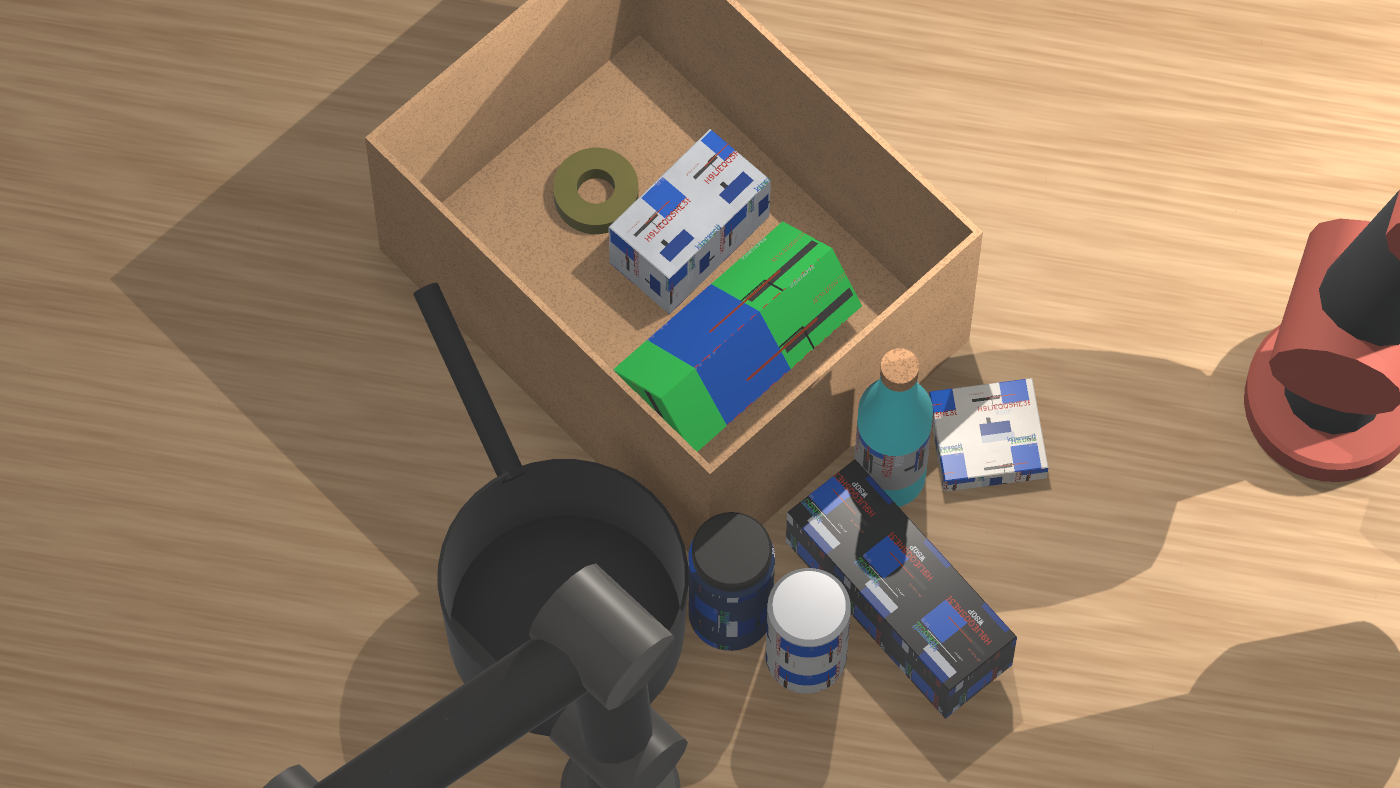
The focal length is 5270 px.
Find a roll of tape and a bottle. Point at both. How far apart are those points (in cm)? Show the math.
Roll of tape: pixel (587, 170), depth ≈ 442.6 cm
Bottle: pixel (895, 428), depth ≈ 419.2 cm
Gap across the image ≈ 33.0 cm
Depth gap = 442.6 - 419.2 = 23.4 cm
Straight-line distance = √(gap across the image² + depth gap²) = √(33.0² + 23.4²) = 40.5 cm
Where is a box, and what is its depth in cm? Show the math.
Position in the image: (741, 334)
Edge pixels: (655, 410), (834, 252)
Span in the image = √((834 - 655)² + (410 - 252)²) = 239 px
Actual span ≈ 20.1 cm
Distance from the camera = focal length · actual span / span in the image = 5270 · 20.1 / 239 = 443.2 cm
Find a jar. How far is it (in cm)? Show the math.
Position in the image: (730, 581)
Edge pixels: (688, 581), (773, 581)
Span in the image = 773 - 688 = 85 px
Actual span ≈ 6.7 cm
Distance from the camera = focal length · actual span / span in the image = 5270 · 6.7 / 85 = 415.4 cm
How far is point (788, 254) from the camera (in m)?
4.333
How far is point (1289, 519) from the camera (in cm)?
433.1
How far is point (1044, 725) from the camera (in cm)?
426.3
